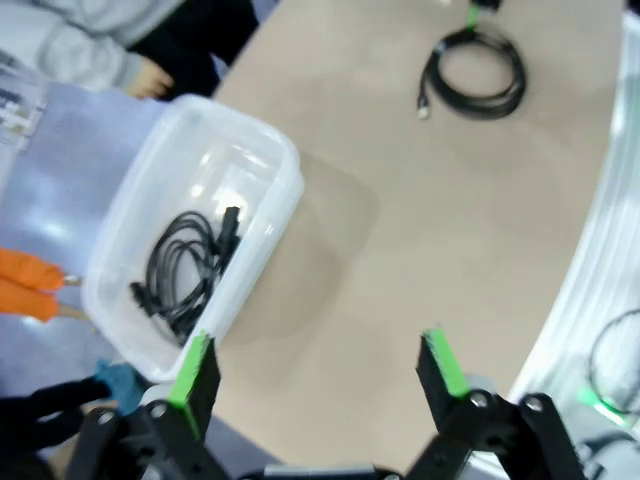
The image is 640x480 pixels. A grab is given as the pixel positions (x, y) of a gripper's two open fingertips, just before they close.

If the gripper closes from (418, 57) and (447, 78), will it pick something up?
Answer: No

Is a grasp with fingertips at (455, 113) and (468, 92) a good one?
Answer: Yes

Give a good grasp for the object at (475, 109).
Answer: [[503, 81], [532, 90]]

